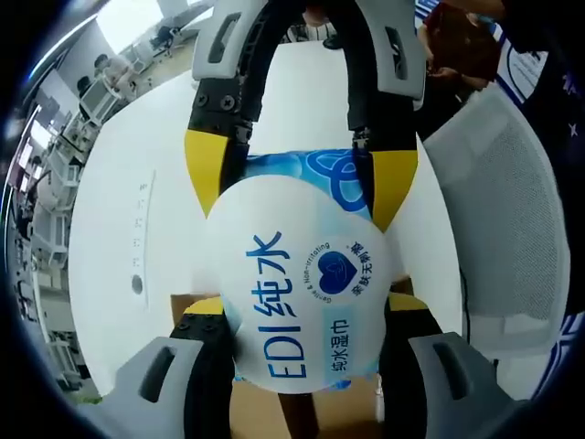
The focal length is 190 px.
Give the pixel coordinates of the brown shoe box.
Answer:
(274,416)

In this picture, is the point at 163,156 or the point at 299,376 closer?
the point at 299,376

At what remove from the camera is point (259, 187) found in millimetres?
70

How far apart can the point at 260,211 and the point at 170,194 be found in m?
0.341

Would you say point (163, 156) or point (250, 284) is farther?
point (163, 156)

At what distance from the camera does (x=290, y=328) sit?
0.068m

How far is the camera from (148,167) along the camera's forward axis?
0.343 meters

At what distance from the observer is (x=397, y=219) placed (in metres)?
0.272

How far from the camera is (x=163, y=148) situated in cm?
35.4

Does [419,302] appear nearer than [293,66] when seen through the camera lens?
Yes

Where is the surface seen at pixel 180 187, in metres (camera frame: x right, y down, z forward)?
(-0.227, -0.047, 0.316)

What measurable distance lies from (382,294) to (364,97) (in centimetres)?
7.8

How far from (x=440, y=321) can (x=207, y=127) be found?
0.368 meters

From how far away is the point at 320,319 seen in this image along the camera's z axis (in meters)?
0.068

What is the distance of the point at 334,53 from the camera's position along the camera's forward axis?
0.422m

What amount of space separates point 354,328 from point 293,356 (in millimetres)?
29

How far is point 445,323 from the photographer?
21.3 centimetres

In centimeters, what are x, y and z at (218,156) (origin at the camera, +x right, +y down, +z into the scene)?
(-3.1, -2.1, 6.7)
